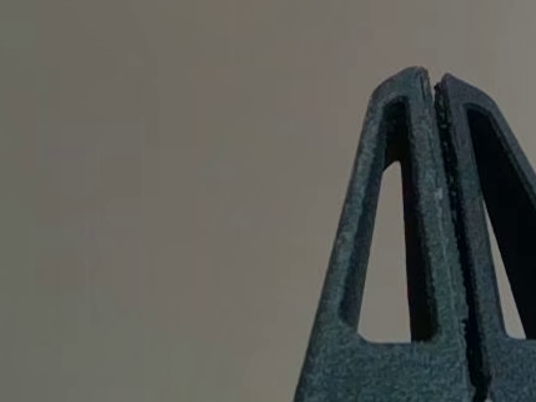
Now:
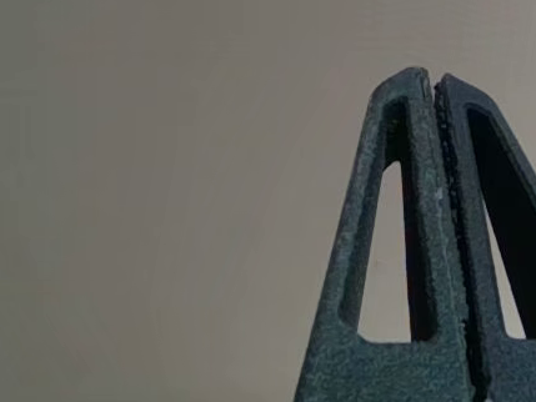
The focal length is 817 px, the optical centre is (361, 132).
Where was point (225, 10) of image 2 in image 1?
[261, 370]
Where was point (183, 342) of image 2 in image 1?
out of view
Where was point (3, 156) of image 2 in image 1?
out of view
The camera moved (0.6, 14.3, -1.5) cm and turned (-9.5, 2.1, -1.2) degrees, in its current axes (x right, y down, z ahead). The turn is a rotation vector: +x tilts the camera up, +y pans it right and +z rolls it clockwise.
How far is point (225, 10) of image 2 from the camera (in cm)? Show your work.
In image 1: (261, 370)
Lens distortion: small
Without the rotation = (261, 370) rotated by (9.5, -2.1, 1.2) degrees = (231, 227)
Shift in y = 227 − 10 = 217 px
Pixels from centre = 227 − 132 = 95 px
Depth = (focal length × move down − pixels from centre × move ahead) / shift = (817 × 14.3 − 95 × (-1.5)) / 217 = (11683.1 − (-142.5)) / 217 = 11825.6 / 217 = 54.5 cm
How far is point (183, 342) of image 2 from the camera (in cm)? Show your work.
In image 1: out of view, so can't triangulate
Depth ≈ 78.3 cm
